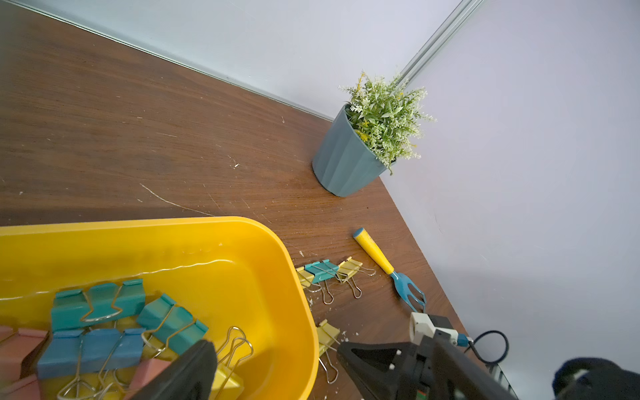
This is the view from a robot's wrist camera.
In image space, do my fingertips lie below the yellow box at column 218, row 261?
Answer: Yep.
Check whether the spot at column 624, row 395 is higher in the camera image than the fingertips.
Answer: Nope.
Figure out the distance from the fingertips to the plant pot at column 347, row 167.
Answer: Around 33 centimeters to the plant pot.
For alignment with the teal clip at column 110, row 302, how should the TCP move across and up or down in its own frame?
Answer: The alignment correction needed for the teal clip at column 110, row 302 in the end effector's frame is 17 centimeters left and 5 centimeters down.
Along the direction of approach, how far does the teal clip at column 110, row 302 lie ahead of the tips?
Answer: 7 centimeters in the pointing direction.
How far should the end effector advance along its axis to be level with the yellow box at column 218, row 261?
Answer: Roughly 14 centimeters.
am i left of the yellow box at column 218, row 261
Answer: nope
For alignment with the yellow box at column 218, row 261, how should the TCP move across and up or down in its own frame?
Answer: In gripper coordinates, pointing the fingers straight at the yellow box at column 218, row 261 calls for a shift of 11 centimeters left and 7 centimeters down.
